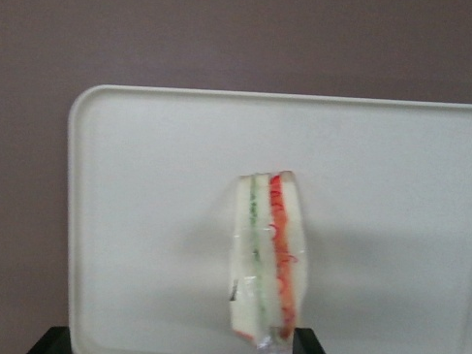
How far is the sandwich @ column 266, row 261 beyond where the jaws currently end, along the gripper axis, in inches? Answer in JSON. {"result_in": 5.6}
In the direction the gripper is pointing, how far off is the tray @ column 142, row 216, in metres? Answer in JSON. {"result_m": 0.182}
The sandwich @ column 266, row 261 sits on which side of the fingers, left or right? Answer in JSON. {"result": "right"}
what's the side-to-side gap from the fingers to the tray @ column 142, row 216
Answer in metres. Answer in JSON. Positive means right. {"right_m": -0.050}
